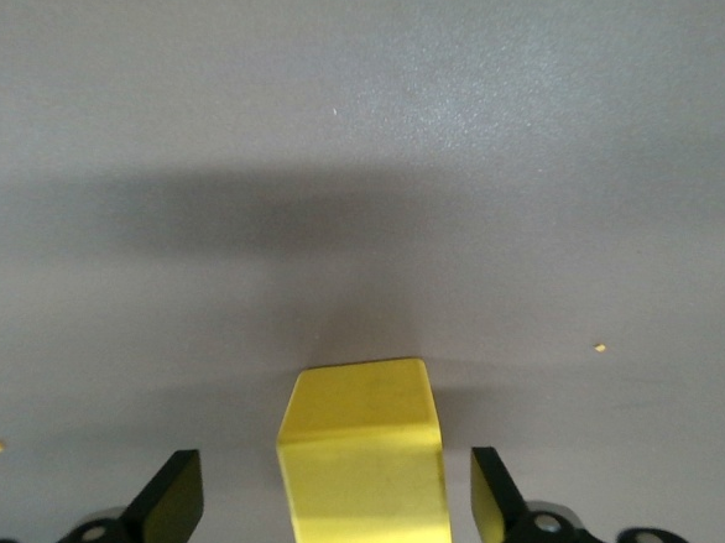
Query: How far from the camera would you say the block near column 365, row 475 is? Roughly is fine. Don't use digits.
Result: one hundred forty-two millimetres
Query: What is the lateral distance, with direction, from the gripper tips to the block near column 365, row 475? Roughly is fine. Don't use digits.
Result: right by ten millimetres
